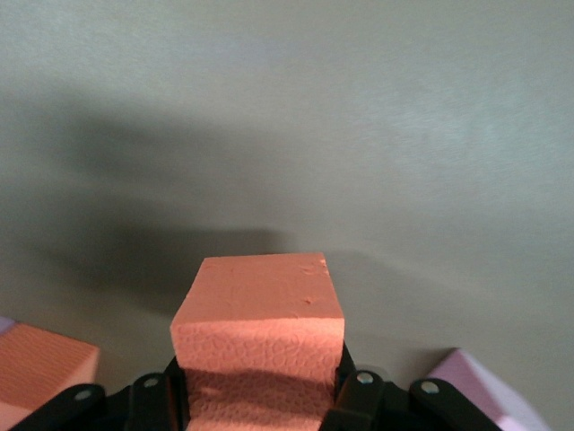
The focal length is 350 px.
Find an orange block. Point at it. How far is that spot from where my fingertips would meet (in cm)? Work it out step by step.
Where the fingertips would meet: at (266, 343), depth: about 16.4 cm
Orange block: at (257, 325), depth: about 11.9 cm
Forward = object depth - fingertip depth = 11.9 - 16.4 = -4.5 cm
Right of the fingertips: about 0.0 cm
Down from the fingertips: about -2.3 cm
Total distance = sqrt(forward^2 + right^2 + down^2) = sqrt((-4.5)^2 + 0.0^2 + (-2.3)^2) = 5.1 cm
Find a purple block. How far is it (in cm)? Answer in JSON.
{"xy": [500, 403], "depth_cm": 20.0}
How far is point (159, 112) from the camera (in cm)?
20.8
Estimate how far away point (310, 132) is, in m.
0.207
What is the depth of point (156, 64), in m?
0.202
